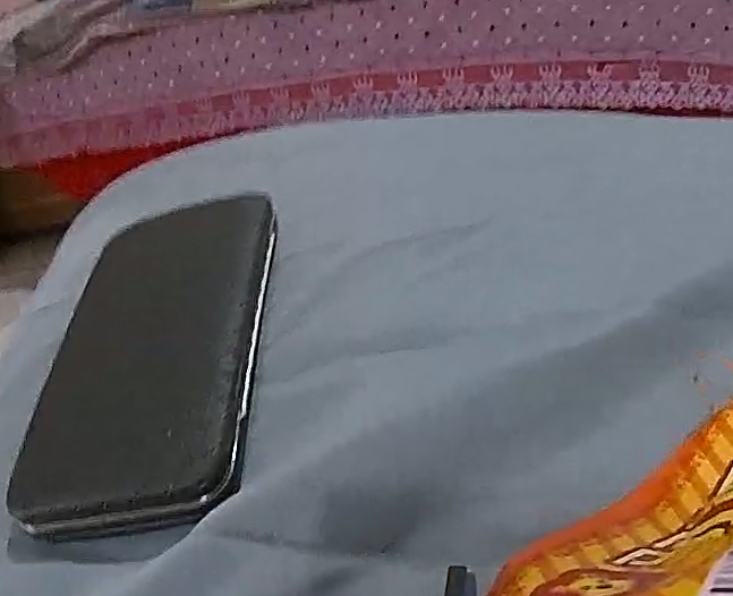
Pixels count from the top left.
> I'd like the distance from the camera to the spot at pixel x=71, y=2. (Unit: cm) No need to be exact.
133 centimeters
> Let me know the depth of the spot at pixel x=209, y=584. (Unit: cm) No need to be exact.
16 centimeters
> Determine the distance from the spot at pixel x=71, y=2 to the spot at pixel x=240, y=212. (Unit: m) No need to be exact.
1.35 meters
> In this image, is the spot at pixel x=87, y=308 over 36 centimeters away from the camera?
No
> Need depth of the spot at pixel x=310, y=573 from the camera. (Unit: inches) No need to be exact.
6 inches
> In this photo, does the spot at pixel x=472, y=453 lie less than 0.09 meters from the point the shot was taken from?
No
